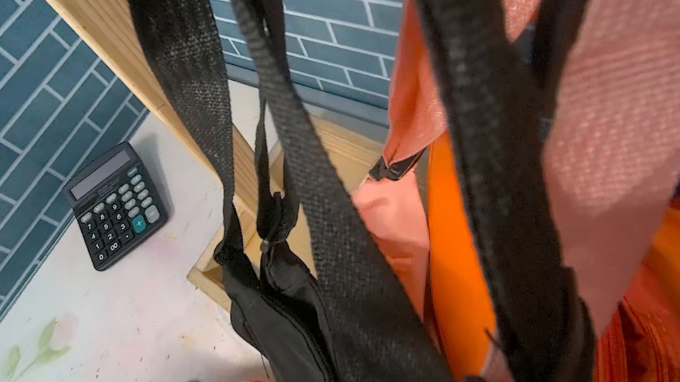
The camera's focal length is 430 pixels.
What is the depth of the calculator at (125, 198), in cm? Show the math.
Actual size ≈ 11.7 cm
Opposite edges: (80, 227), (152, 181)
Size in the image = √((152 − 80)² + (227 − 181)²) = 85 px
Distance from the camera = focal length × actual size ÷ size in the image = 430 × 11.7 ÷ 85 = 59.2 cm
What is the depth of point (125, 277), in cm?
57.1
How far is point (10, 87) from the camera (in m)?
0.579
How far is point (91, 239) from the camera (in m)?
0.593
